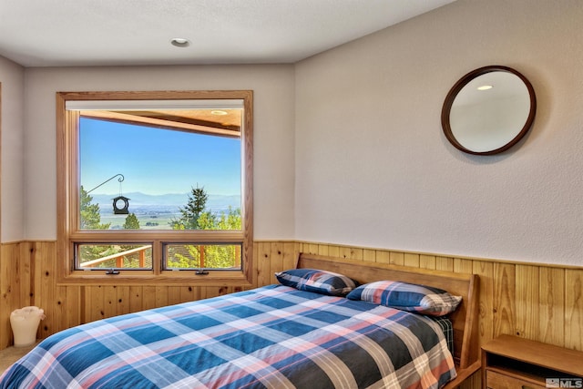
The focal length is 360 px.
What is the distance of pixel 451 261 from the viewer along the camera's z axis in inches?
91.0

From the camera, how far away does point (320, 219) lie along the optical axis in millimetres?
3127

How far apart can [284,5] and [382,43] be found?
2.68 ft

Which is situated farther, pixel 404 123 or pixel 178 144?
pixel 178 144

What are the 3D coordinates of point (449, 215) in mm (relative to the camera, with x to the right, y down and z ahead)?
(1021, 135, 2336)

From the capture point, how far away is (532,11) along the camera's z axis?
6.63ft

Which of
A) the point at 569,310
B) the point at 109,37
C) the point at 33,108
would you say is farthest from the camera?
the point at 33,108

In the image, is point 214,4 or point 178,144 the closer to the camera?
point 214,4

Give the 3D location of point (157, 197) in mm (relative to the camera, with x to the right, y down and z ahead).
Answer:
(-1271, 26, 3422)

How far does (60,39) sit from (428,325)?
10.8 feet

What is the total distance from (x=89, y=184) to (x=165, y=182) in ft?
2.35

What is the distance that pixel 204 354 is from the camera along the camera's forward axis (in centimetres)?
154

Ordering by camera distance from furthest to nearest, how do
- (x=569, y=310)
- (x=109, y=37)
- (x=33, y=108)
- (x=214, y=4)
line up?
(x=33, y=108), (x=109, y=37), (x=214, y=4), (x=569, y=310)

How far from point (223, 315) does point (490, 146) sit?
72.7 inches

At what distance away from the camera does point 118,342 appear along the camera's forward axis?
166 centimetres

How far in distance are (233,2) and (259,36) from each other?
48 centimetres

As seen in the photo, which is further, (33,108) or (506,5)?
(33,108)

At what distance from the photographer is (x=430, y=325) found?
79.4 inches

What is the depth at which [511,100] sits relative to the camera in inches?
80.6

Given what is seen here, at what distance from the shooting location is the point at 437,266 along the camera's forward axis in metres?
2.38

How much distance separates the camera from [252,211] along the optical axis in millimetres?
3299

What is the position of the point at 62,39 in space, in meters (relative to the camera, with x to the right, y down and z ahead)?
(-1.78, -1.20, 2.81)

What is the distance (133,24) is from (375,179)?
209 cm
